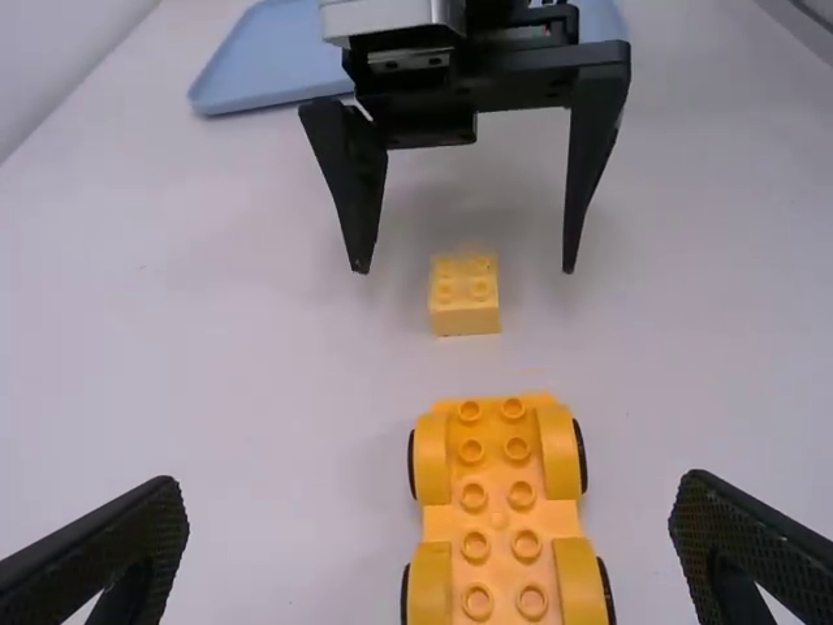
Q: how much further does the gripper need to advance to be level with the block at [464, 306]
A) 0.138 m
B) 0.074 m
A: A
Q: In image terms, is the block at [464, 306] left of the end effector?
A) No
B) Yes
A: A
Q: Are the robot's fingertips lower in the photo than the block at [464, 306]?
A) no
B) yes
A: B
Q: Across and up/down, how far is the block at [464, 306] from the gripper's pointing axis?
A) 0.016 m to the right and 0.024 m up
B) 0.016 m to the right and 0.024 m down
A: B
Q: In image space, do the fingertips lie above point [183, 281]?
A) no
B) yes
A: A
